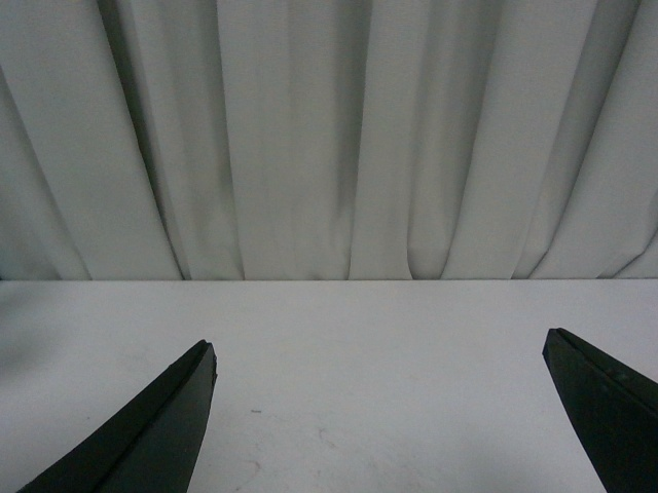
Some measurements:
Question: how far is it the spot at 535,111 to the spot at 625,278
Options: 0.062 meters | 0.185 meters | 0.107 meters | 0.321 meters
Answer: 0.321 meters

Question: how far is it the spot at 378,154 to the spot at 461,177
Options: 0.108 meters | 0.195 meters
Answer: 0.108 meters

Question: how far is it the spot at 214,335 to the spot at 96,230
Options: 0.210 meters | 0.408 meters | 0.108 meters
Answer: 0.210 meters

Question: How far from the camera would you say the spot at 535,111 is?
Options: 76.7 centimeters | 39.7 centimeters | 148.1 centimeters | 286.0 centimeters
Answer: 39.7 centimeters

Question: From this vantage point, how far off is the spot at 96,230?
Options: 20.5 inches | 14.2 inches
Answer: 20.5 inches

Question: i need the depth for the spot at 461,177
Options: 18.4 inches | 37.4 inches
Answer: 18.4 inches

